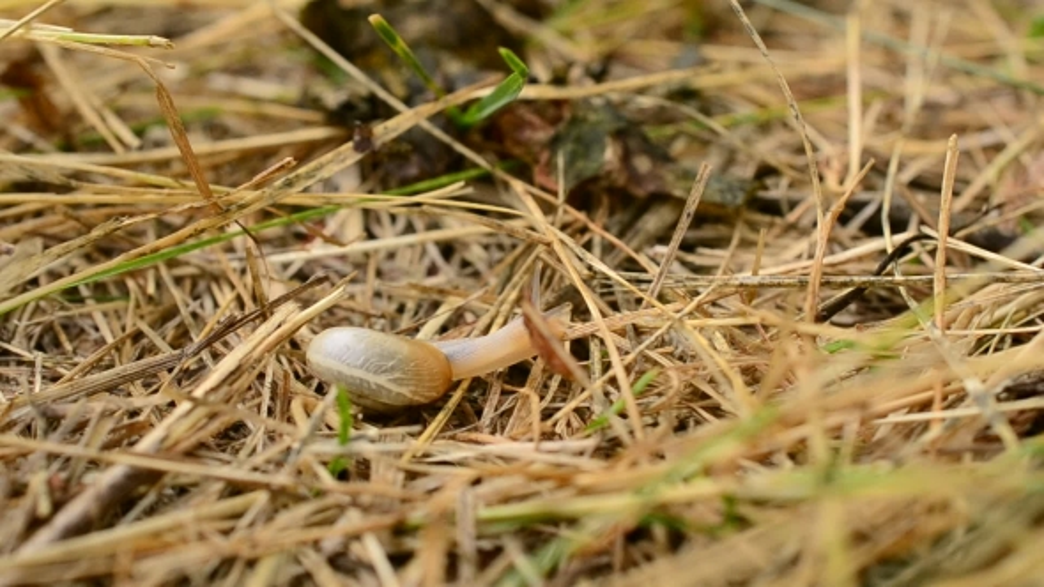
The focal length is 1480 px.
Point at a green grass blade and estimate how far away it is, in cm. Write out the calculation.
Pixel: (404, 52)
Endpoints: (372, 15), (441, 96)
Span in the image = sqrt((441 - 372)^2 + (96 - 15)^2) = 106 px
True span: about 1.2 cm
Depth = focal length * true span / span in the image = 1480 * 1.2 / 106 = 16.8 cm
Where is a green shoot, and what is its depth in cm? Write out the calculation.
Pixel: (436, 89)
Endpoints: (370, 23), (512, 101)
Span in the image = sqrt((512 - 370)^2 + (101 - 23)^2) = 162 px
True span: about 1.8 cm
Depth = focal length * true span / span in the image = 1480 * 1.8 / 162 = 16.4 cm
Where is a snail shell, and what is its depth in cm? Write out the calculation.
Pixel: (381, 368)
Endpoints: (308, 350), (452, 382)
Span in the image = sqrt((452 - 308)^2 + (382 - 350)^2) = 148 px
True span: about 1.4 cm
Depth = focal length * true span / span in the image = 1480 * 1.4 / 148 = 14.0 cm
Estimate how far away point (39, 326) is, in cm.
15.6
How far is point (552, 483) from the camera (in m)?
0.131
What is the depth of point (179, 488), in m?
0.136
